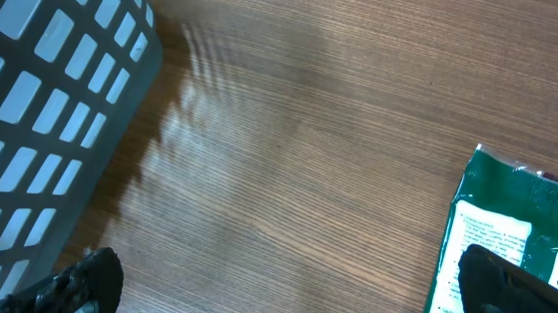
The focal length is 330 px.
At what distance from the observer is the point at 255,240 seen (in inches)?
10.11

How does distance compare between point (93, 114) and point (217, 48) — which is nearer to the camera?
point (93, 114)

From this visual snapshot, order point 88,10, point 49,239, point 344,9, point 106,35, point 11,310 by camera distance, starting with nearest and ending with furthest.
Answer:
point 11,310 → point 88,10 → point 106,35 → point 49,239 → point 344,9

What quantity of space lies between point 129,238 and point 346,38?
25.3 cm

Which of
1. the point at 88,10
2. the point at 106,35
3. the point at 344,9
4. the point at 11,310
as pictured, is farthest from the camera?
the point at 344,9

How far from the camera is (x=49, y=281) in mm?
75

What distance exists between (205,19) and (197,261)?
0.219m

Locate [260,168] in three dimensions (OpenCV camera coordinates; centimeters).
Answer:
(-1.5, 1.0, 27.0)

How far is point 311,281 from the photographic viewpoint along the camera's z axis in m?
0.245

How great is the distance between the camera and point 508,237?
225 mm

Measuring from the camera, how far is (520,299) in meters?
0.069

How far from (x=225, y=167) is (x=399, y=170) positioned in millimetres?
143

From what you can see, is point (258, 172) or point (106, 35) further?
point (258, 172)

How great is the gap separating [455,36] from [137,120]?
0.292 metres

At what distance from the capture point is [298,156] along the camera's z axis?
26.9 centimetres

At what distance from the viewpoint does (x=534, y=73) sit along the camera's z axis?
262mm

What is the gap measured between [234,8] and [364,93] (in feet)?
0.490

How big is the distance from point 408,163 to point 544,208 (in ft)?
0.327

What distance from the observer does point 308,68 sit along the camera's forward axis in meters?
0.285

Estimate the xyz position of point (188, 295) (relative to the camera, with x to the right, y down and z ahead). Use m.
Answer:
(-0.070, 0.107, 0.253)

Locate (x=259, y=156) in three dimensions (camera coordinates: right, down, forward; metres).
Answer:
(-0.016, 0.000, 0.272)

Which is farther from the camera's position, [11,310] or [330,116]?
[330,116]

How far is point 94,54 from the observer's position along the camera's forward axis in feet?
0.683
